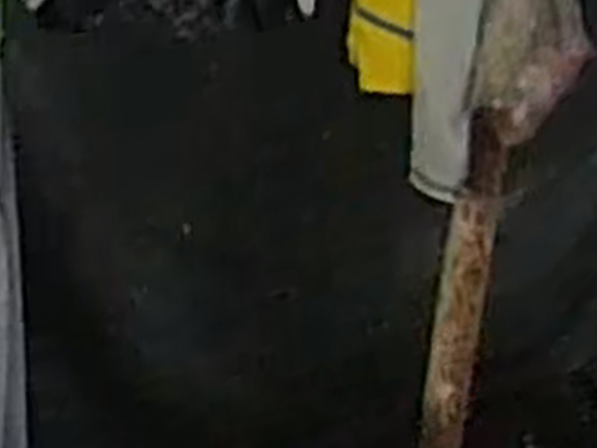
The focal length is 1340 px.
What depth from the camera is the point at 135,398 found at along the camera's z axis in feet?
6.40

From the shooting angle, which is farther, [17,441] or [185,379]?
[185,379]

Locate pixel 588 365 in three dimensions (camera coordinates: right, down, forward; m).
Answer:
(0.502, 0.248, 2.392)

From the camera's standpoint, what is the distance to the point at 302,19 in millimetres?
1728

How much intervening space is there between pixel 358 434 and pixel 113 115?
0.58 meters

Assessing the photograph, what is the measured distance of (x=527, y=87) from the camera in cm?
177.8

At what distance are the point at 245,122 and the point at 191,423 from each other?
0.45m

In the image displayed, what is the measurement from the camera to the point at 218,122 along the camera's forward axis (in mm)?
1805

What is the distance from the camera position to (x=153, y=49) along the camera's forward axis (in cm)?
181.3

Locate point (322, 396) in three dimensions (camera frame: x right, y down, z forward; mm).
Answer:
(33, 244, 1900)

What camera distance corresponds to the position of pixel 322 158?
71.60 inches

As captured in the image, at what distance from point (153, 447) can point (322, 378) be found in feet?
0.92

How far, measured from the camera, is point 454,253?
185.4 centimetres

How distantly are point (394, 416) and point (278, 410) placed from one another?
0.17 m

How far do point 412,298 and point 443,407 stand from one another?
0.17 m

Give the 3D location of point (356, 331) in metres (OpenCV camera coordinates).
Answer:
(0.081, 0.150, 1.890)

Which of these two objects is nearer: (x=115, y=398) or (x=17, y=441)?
(x=17, y=441)

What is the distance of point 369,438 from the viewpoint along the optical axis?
1934mm

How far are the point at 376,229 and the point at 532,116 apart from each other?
25.0 cm

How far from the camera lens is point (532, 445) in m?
2.43
